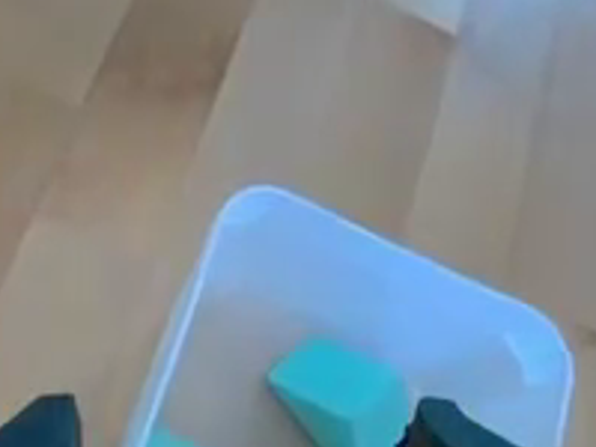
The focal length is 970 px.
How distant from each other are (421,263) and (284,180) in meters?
0.096

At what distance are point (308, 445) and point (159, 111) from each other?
0.145 m

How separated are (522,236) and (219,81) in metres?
0.150

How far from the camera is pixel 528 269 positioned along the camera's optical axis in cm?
43.5

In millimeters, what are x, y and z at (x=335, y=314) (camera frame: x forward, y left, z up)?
(363, -12, -34)

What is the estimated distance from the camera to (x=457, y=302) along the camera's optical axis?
1.110 feet

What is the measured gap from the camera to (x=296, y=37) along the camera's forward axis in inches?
17.29

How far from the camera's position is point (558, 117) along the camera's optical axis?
0.484 metres

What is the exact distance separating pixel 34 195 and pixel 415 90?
7.38 inches

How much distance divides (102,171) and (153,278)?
4.7cm

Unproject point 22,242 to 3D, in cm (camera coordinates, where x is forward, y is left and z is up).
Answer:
(34.2, 10.1, -0.7)

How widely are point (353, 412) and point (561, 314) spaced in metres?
0.135

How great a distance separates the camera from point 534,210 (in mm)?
452

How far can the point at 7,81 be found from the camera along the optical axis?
369mm

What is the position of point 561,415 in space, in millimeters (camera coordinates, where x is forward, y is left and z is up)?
(322, -83, -62)

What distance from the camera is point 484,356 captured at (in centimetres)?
35.6

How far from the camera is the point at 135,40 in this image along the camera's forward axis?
40.3 cm

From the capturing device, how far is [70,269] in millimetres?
346
